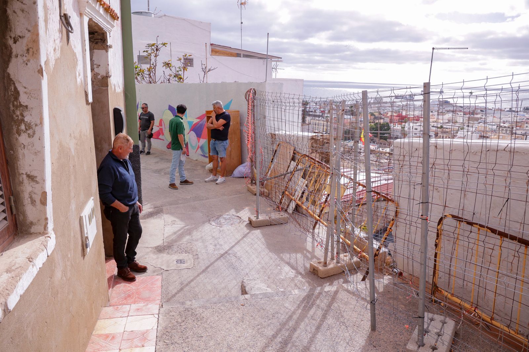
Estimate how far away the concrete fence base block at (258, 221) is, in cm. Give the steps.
Edges: (249, 221), (269, 219)
True span ≈ 35.9 cm
Span in the image = √((269 - 249)² + (221 - 219)²) = 20 px
Focal length ≈ 370 px
Distance from the camera = focal length × true span / span in the image = 370 × 35.9 / 20 = 664.1 cm
